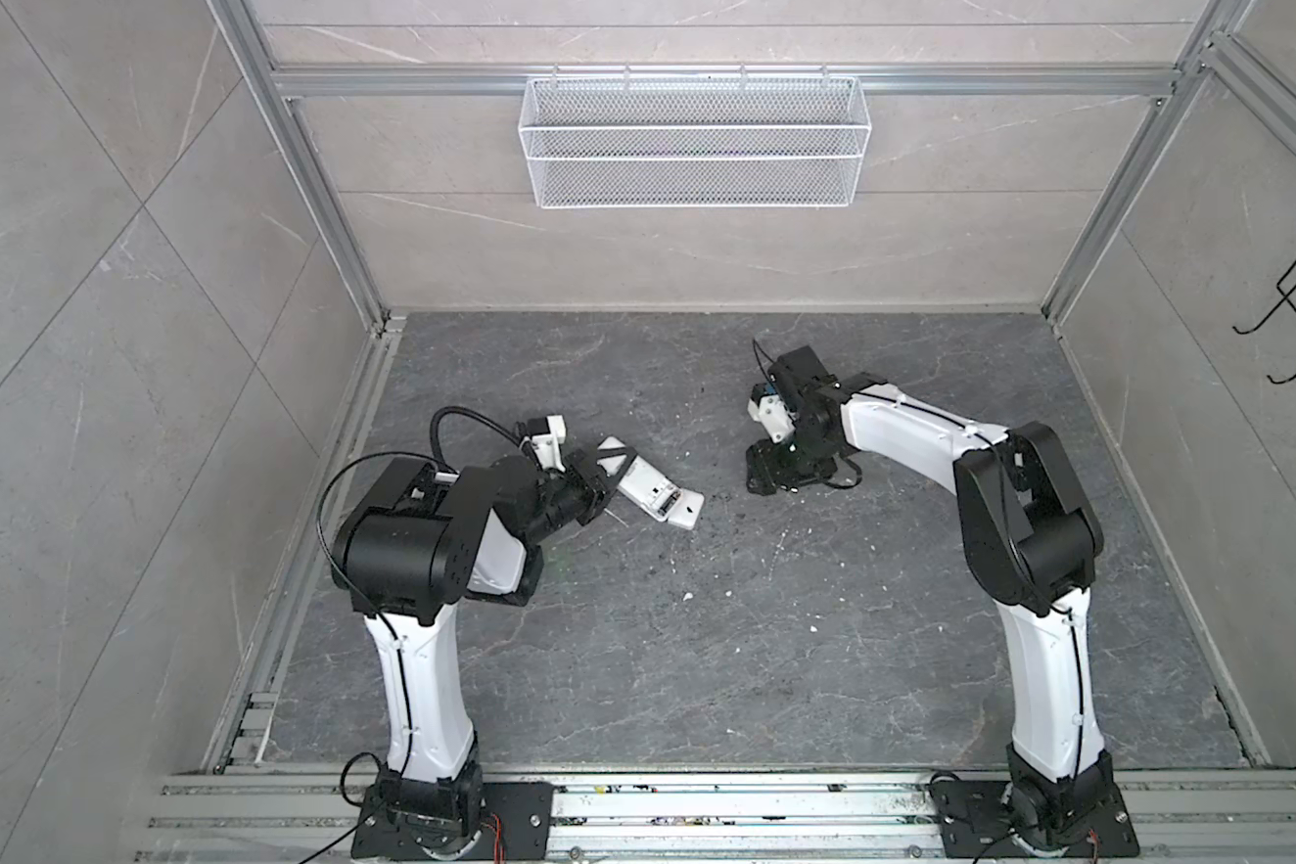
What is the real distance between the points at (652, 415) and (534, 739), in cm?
46.7
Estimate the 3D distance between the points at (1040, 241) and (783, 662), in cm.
78.9
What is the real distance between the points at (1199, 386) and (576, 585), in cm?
86.5
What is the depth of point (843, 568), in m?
0.940
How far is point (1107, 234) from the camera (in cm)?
111.1
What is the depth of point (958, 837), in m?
0.740
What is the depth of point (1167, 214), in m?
1.008
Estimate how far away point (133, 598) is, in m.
0.733
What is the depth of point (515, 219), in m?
1.125
